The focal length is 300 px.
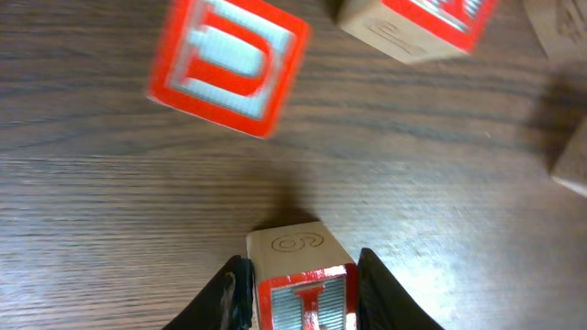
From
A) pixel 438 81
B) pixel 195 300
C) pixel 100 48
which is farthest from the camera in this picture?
pixel 438 81

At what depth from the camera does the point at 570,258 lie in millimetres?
148

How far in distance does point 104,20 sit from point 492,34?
135 mm

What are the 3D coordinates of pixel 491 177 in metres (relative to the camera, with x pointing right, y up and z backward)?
(0.085, -0.005, -0.128)

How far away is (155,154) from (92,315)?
6.6 cm

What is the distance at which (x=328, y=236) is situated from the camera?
0.105 m

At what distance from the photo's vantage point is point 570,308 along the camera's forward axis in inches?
6.18

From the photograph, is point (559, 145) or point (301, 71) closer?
point (301, 71)

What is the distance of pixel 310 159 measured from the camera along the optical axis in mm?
110

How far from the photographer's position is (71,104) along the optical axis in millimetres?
91

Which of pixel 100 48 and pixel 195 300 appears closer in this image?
pixel 195 300

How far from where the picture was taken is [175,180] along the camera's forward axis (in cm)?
10.3

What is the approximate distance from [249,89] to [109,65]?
0.052 metres

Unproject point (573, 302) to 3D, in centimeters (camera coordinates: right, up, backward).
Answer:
(14.8, -7.3, -15.7)

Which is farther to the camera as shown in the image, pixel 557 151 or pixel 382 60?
pixel 557 151

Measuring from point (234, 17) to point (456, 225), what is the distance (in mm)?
121

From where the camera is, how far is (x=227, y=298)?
68 mm

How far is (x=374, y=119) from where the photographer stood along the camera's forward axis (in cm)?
11.1

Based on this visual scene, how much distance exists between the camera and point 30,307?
10.3 cm

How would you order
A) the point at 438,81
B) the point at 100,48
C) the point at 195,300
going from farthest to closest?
the point at 438,81 > the point at 100,48 > the point at 195,300

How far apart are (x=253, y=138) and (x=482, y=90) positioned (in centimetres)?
9.2

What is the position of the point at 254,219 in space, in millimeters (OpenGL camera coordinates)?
(-15, -20, -111)

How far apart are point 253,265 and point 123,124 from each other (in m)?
0.062
